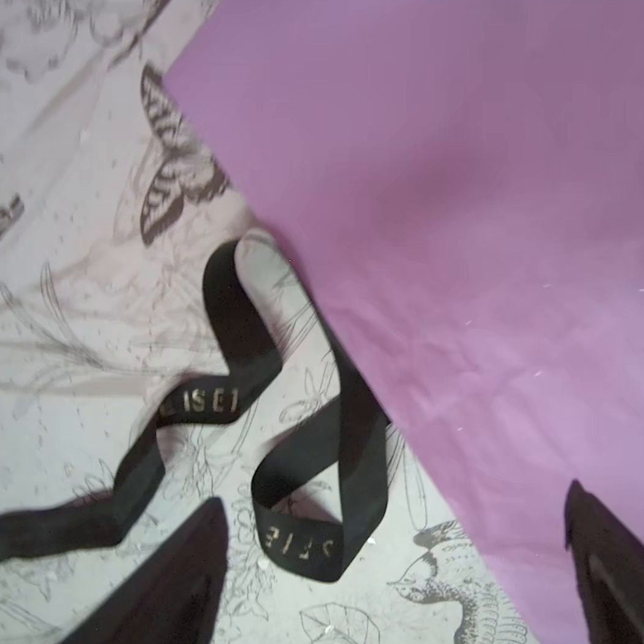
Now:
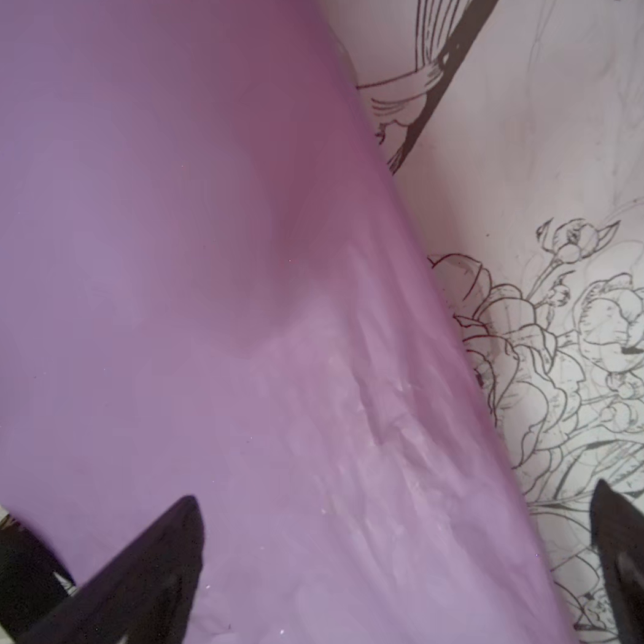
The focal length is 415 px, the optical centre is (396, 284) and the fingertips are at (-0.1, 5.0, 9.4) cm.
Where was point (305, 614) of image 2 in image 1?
[573, 354]
